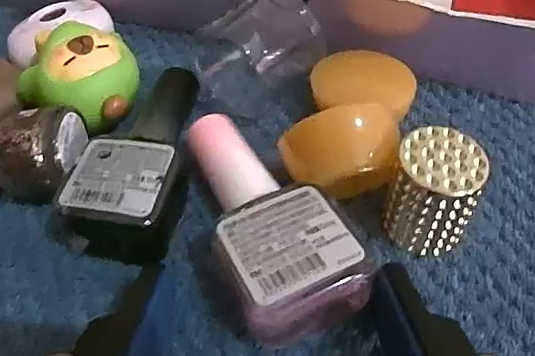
**If the box drawn around the purple nail polish bottle at (287,258) is expanded until it covers the gold studded cap at (437,192) too, which vertical edge of the box stays where it was, the left or right one?**
Left

**If the image were flipped only top to bottom, which side of the black nail polish bottle at (129,187) would the gold studded cap at (437,192) be on, right or left?**
Right

**Explaining to a person looking back at the camera: is the black nail polish bottle at (129,187) on their right or left relative to the purple nail polish bottle at (287,258)?**
Right

